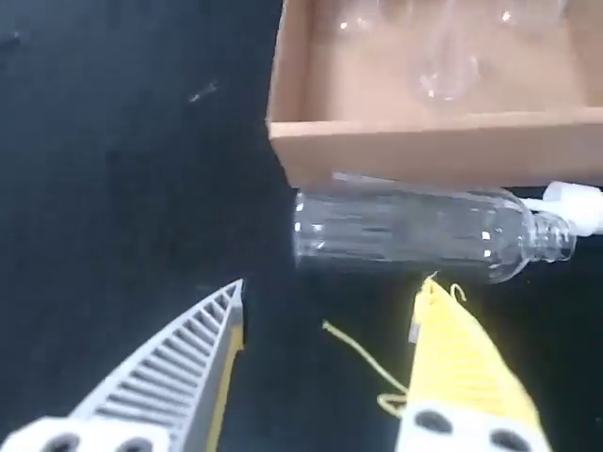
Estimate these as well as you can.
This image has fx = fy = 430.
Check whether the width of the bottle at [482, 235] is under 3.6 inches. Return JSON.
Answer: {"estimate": true}
